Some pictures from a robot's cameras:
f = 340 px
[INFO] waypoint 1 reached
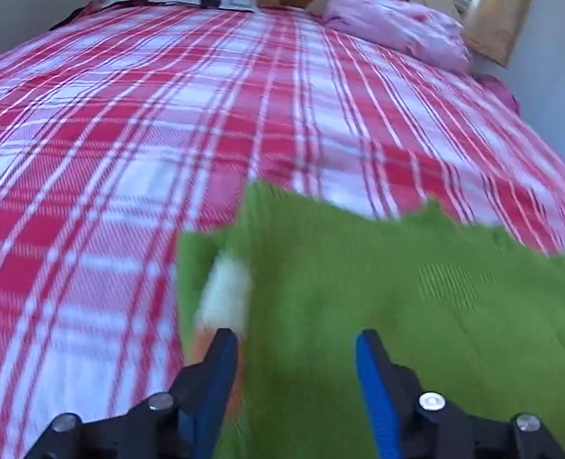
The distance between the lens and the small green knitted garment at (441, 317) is 177 millimeters.
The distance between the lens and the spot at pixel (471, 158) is 415 millimeters.
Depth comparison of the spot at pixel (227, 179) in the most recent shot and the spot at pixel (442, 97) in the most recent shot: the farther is the spot at pixel (442, 97) in the most recent shot.
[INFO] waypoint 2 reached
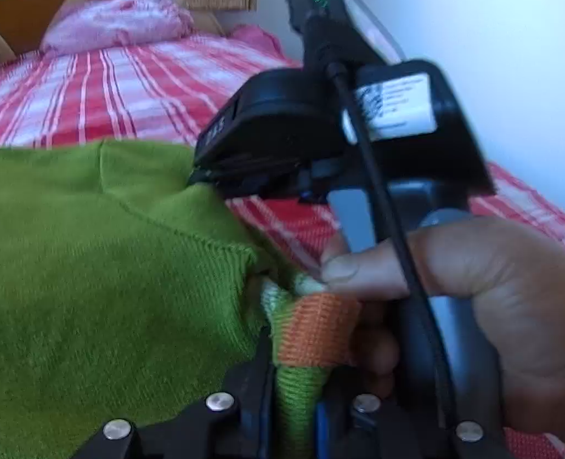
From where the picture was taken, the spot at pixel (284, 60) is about 811 millimeters away.
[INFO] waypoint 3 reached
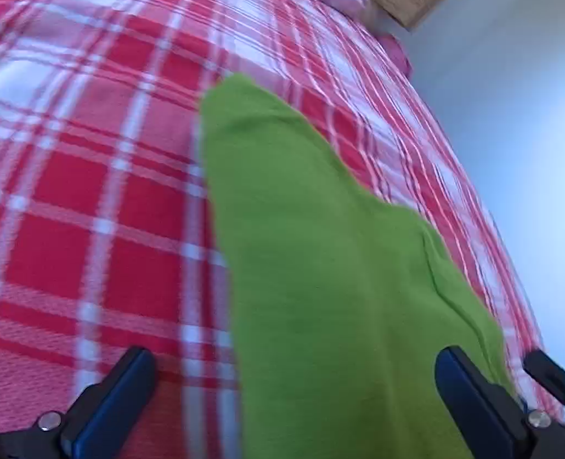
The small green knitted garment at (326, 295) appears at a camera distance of 102 millimeters.
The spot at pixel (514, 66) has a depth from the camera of 1352 millimeters.
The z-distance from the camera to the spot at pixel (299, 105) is 287 millimeters.
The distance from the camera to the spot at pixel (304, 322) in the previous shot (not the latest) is 86 millimeters.
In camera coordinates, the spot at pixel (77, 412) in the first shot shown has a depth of 116 millimeters.
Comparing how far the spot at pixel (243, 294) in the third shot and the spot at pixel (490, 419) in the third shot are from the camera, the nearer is the spot at pixel (490, 419) in the third shot.
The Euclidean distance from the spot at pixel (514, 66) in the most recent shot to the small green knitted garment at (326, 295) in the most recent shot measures 1991 millimeters.
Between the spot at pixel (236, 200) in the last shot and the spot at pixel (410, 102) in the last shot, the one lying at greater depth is the spot at pixel (410, 102) in the last shot.
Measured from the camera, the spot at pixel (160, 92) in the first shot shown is 351 millimeters away.
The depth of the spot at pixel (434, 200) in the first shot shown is 261 millimeters.
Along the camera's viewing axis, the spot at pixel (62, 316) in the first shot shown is 148 millimeters out.
